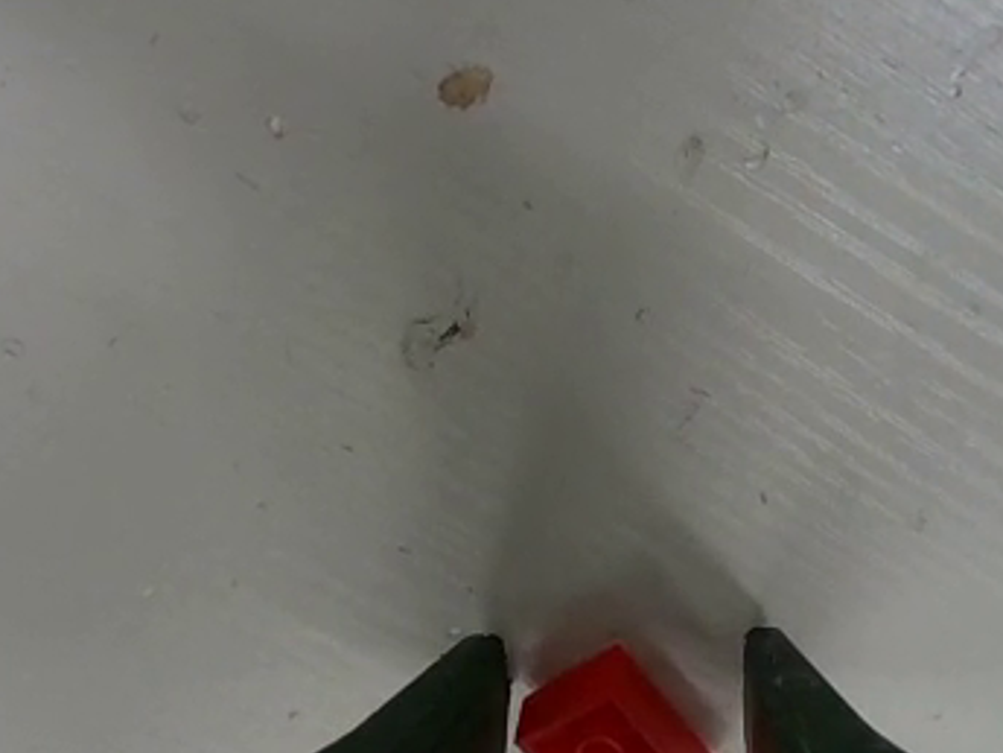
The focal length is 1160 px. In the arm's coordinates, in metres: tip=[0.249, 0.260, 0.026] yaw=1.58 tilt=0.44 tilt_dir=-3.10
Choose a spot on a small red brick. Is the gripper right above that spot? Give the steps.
Small red brick: at (605, 734)
Spot straight below the gripper: (624, 656)
Error right in the picture ≈ -0.002 m
Error up in the picture ≈ -0.006 m
Picture right, in the arm's axes = (cos(yaw), sin(yaw)) = (cos(1.58), sin(1.58)) = (-0.009, 1.000)
Picture up, in the arm's axes = (-sin(yaw), cos(yaw)) = (-1.000, -0.009)
Move = error right · picture right + error up · picture up = -0.002 · (-0.009, 1.000) + (-0.006) · (-1.000, -0.009) = (0.006, -0.002) m
Target = tip + move = (0.249, 0.260) + (0.006, -0.002) = (0.255, 0.258) m
Length of the move = √(0.006² + (-0.002)²) = 0.006 m
Lined up (within 0.02 m)? 0.006 < 0.02, so yes
